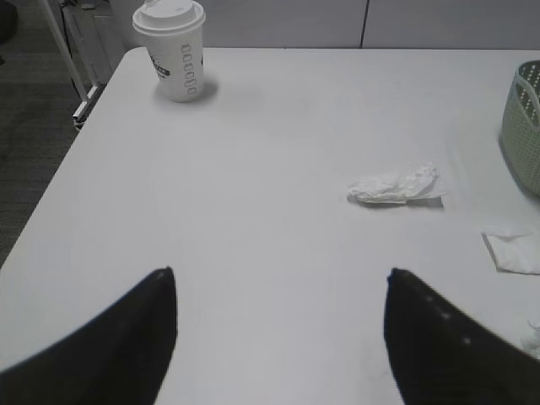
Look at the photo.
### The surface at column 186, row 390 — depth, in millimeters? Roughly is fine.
328

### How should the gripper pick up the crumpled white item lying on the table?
Pinch a raised fold gently and lift slowly so that it doesn't tear.

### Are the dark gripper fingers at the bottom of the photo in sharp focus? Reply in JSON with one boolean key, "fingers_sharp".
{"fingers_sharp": false}

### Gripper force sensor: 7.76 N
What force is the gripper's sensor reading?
The gripper's force sensor reads 7.76 N.

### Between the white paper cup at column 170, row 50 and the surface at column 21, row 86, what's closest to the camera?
white paper cup at column 170, row 50

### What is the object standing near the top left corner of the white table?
It is a white paper cup with a lid.

